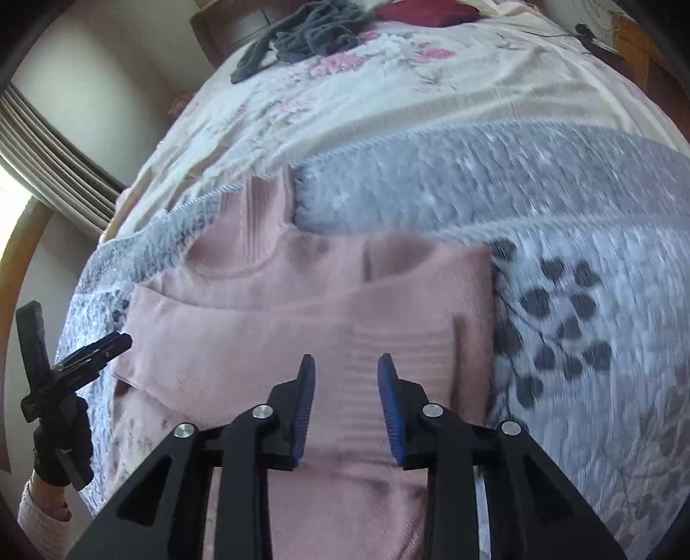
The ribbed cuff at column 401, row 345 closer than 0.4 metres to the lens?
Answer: yes
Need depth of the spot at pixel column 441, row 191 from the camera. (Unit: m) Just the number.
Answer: 0.217
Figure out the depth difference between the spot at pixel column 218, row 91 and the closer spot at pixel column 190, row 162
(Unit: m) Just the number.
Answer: 0.268
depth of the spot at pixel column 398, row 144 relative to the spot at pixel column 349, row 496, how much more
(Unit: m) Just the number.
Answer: 0.132
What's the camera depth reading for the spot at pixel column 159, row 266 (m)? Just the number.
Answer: 0.377
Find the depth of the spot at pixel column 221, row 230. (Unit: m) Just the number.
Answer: 0.339
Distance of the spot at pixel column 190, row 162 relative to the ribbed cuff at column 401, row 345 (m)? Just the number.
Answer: 0.643
